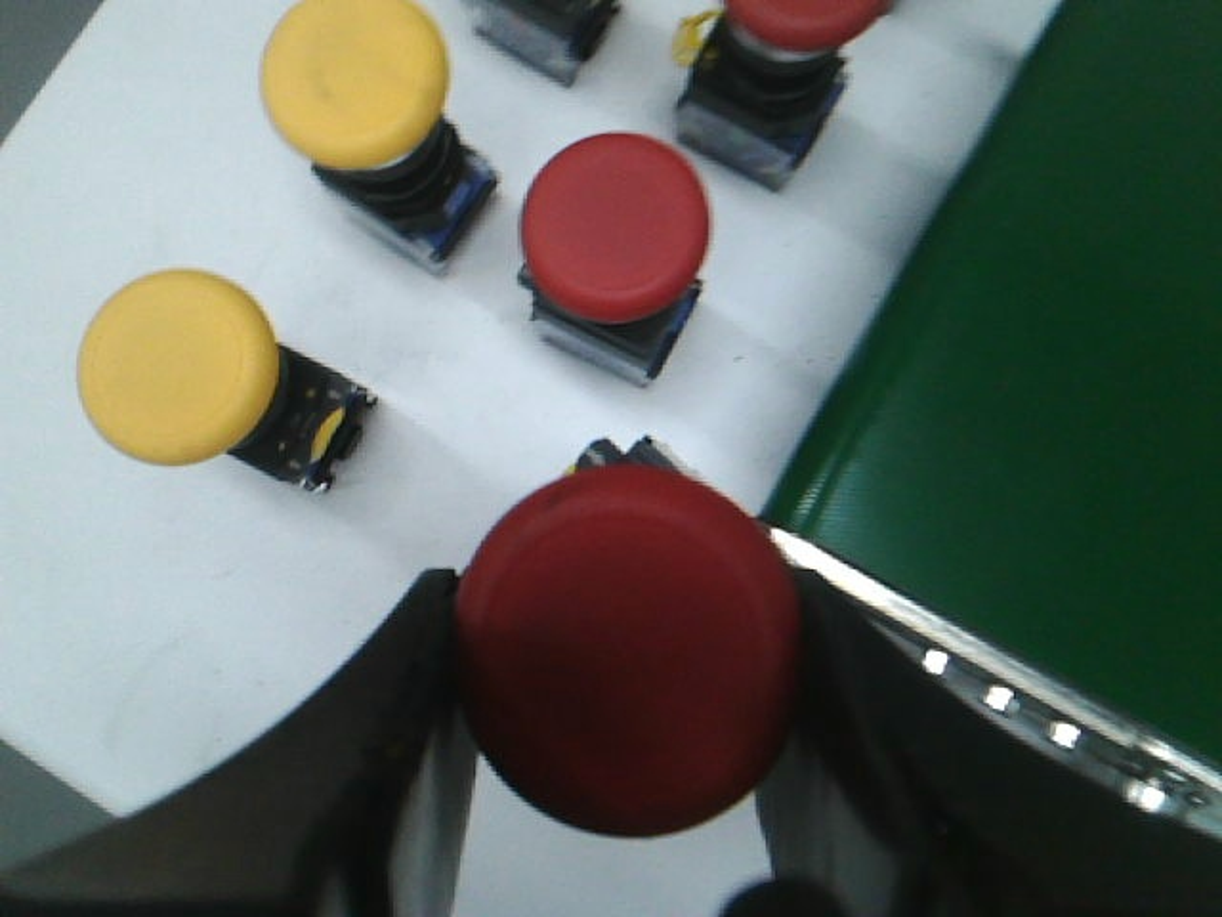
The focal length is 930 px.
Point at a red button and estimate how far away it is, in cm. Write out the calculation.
Location: (631, 602)
Endpoints: (628, 467), (628, 833)
Apparent size = 833 - 467 = 366 px
True size: about 3.8 cm
Distance = focal length * true size / apparent size = 930 * 3.8 / 366 = 9.7 cm
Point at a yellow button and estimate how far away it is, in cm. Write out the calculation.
Location: (354, 67)
Endpoints: (262, 85), (447, 85)
Apparent size = 447 - 262 = 185 px
True size: about 3.7 cm
Distance = focal length * true size / apparent size = 930 * 3.7 / 185 = 18.6 cm
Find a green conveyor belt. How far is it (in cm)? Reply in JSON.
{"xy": [1012, 449], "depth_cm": 18.0}
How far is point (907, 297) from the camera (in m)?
0.189
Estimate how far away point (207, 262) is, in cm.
26.3
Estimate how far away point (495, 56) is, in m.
0.268
